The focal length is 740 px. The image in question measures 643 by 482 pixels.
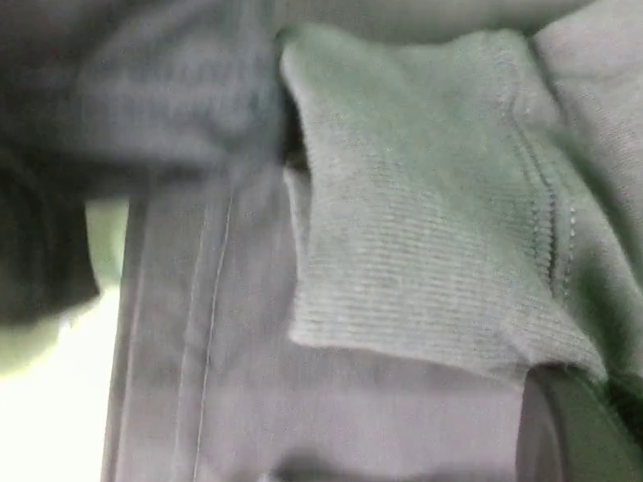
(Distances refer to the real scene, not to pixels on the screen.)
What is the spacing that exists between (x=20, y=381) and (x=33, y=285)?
0.036 m

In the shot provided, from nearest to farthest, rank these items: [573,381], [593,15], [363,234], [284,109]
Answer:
[573,381] < [363,234] < [284,109] < [593,15]

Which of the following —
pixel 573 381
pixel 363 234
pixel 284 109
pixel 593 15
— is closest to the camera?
pixel 573 381

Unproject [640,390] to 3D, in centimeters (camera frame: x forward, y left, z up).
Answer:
(10.4, -4.4, -2.1)

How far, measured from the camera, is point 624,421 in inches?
3.98

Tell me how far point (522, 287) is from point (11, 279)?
10.6 centimetres

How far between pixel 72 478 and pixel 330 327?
0.102 meters

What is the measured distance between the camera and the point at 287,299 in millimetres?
192

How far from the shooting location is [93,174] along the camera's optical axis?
16.1cm

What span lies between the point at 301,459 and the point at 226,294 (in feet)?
0.171

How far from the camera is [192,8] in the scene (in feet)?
0.472

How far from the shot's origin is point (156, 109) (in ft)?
0.494

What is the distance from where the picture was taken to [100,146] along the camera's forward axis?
0.503ft

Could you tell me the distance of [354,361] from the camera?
0.664ft

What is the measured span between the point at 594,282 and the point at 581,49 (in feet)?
0.206

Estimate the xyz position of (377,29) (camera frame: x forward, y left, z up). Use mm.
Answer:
(190, -15, 54)

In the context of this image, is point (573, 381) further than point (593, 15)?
No

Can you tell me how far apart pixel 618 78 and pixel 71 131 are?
0.128 metres

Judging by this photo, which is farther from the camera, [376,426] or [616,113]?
[376,426]

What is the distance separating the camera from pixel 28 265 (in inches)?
6.36

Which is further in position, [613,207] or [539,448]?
[613,207]

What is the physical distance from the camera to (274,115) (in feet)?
0.514

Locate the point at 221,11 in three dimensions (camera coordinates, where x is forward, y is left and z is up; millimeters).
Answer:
(145, 20, 45)
